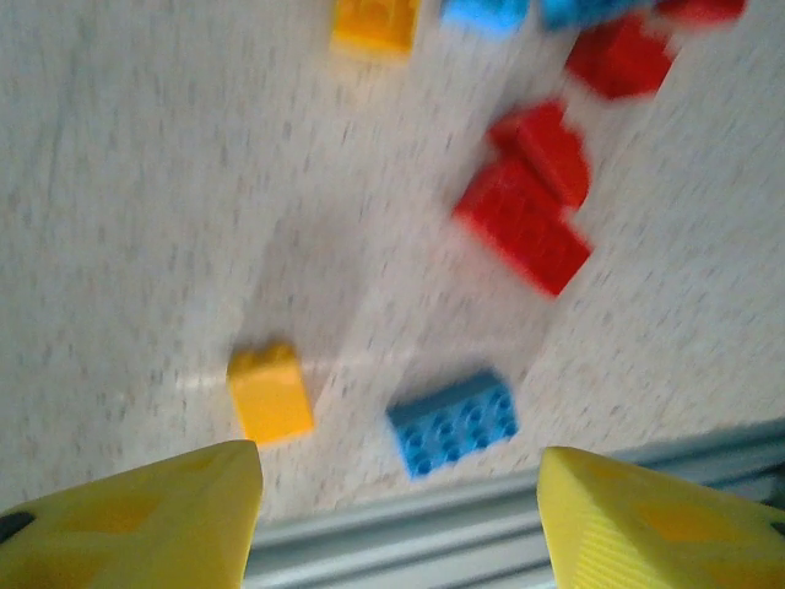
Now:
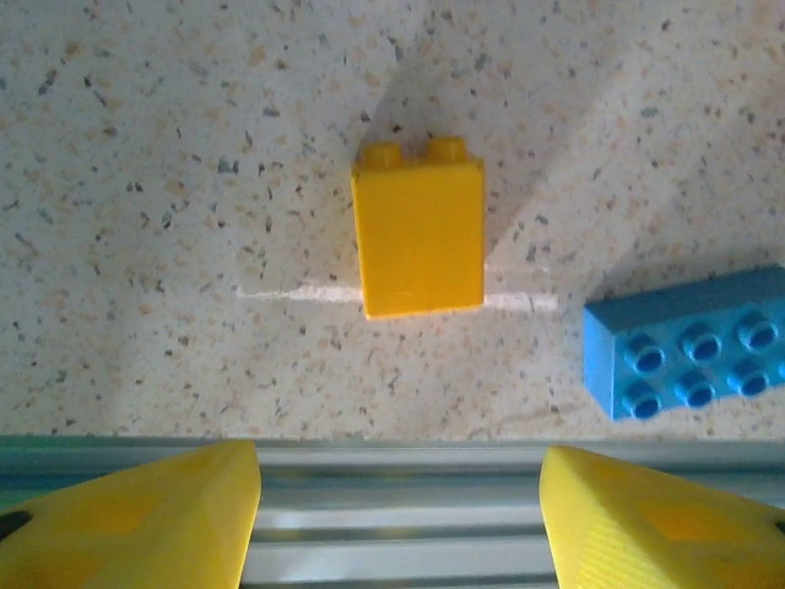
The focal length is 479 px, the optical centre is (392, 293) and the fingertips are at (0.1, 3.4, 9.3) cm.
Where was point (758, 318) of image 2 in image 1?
[473, 404]
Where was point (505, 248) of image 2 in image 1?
[329, 389]
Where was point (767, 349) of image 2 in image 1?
[481, 420]
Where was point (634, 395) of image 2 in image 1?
[417, 461]
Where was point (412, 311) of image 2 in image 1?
[277, 436]
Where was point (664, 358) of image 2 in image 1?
[425, 438]
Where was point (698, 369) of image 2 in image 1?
[451, 439]
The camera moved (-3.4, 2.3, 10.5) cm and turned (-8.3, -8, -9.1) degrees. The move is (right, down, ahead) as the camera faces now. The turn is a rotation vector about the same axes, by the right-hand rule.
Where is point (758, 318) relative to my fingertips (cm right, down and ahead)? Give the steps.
Match in image 1: (473, 404)
Lens distortion: small
With the camera's turn undone = (473, 404) rotated by (8.3, 8, 9.1) degrees = (527, 352)
Parallax in x = 527 - 758 = -231 px
Pixels from centre = 527 - 392 = 135 px
Depth = (focal length · move right - pixels from centre · move ahead) / parallax = (479 · (-3.4) - 135 · 10.5) / (-231) = (-1628.6 - 1417.5) / (-231) = -3046.1 / (-231) = 13.2 cm
Right of the camera = (x - centre x) · depth / focal length = (758 - 392) · 13.2 / 479 = 10.1 cm
Down from the camera = (y - centre y) · depth / focal length = (318 - 293) · 13.2 / 479 = 0.7 cm
Offset = (right, down, depth) - fingertips = (10.1, 0.7, 13.2) - (0.1, 3.4, 9.3) = (10.0, -2.7, 3.9) cm
Would the fingertips close on that exact spot? no
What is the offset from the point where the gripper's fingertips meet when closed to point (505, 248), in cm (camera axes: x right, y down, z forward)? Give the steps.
Match in image 1: (329, 389)
Lens distortion: small
With the camera's turn undone = (329, 389) rotated by (8.3, 8, 9.1) degrees = (388, 312)
Parallax in x = 388 - 505 = -117 px
Pixels from centre = 388 - 392 = -4 px
Depth = (focal length · move right - pixels from centre · move ahead) / parallax = (479 · (-3.4) - (-4) · 10.5) / (-117) = (-1628.6 - (-42)) / (-117) = -1586.6 / (-117) = 13.6 cm
Right of the camera = (x - centre x) · depth / focal length = (505 - 392) · 13.6 / 479 = 3.2 cm
Down from the camera = (y - centre y) · depth / focal length = (248 - 293) · 13.6 / 479 = -1.3 cm
Offset = (right, down, depth) - fingertips = (3.2, -1.3, 13.6) - (0.1, 3.4, 9.3) = (3.1, -4.7, 4.3) cm
Would the fingertips close on that exact spot? no
